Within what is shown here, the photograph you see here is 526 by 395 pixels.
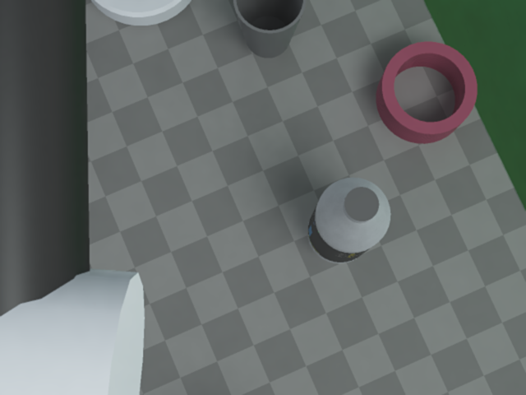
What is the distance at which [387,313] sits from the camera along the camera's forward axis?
951mm

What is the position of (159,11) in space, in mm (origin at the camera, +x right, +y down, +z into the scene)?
(-114, -203, 966)

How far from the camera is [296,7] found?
92.8cm

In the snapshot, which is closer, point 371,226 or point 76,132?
point 76,132

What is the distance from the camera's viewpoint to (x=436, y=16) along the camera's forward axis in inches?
60.48

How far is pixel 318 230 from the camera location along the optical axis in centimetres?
83.4

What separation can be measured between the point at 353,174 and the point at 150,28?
0.924ft

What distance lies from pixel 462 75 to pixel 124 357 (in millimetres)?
651

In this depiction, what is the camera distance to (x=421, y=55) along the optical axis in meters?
0.952

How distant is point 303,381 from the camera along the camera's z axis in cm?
93.9

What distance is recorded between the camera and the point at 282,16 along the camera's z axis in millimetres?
986

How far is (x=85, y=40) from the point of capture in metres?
0.398

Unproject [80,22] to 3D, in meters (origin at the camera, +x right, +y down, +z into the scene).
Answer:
(-0.081, -0.078, 0.393)

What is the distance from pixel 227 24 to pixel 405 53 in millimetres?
204

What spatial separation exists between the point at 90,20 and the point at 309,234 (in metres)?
0.347

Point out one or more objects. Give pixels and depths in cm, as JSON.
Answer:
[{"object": "bottle", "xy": [348, 220], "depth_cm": 78.1}]

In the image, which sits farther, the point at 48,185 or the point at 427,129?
the point at 427,129

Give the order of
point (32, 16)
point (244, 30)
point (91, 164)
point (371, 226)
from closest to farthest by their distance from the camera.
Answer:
point (32, 16), point (371, 226), point (244, 30), point (91, 164)
